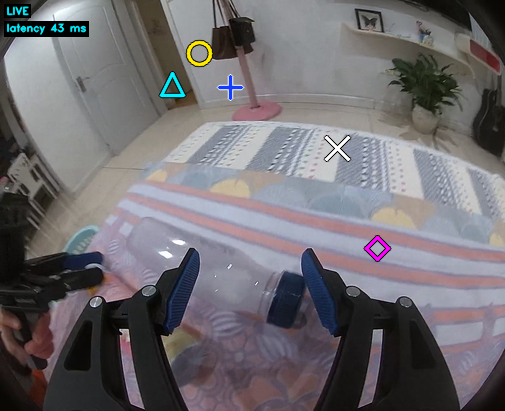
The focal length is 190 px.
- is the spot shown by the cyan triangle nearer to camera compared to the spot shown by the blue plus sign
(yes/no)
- no
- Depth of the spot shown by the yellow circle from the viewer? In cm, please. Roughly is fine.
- Close to 125 centimetres.
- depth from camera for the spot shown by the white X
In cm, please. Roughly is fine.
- I'd estimate 26 centimetres.
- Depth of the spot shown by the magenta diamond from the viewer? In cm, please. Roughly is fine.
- Roughly 15 centimetres from the viewpoint.
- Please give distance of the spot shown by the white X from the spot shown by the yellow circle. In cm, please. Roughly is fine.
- Just about 168 centimetres.
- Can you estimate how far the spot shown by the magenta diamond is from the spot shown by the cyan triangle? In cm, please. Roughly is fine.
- It comes to 312 centimetres.
